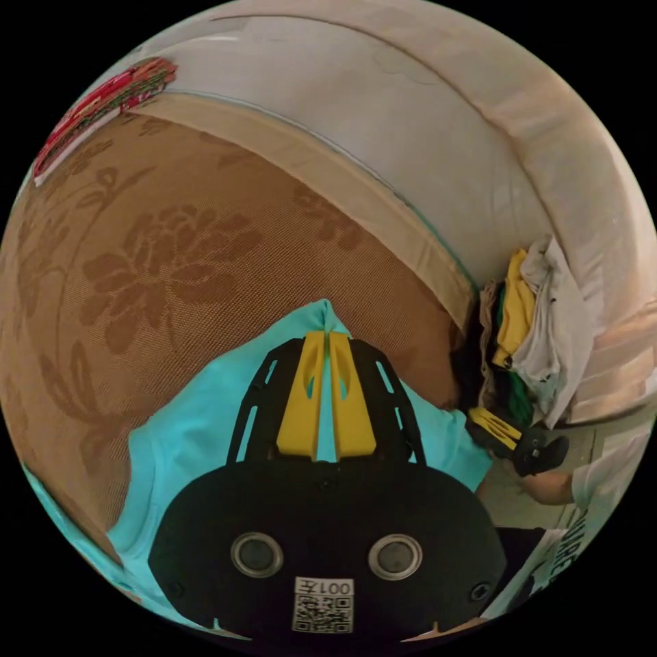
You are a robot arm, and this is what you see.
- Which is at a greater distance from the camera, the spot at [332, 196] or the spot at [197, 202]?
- the spot at [332, 196]
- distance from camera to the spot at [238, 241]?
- 19.8 cm
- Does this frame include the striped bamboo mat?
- no
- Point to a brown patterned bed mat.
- [172, 239]
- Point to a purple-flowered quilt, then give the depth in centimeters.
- no purple-flowered quilt in this image
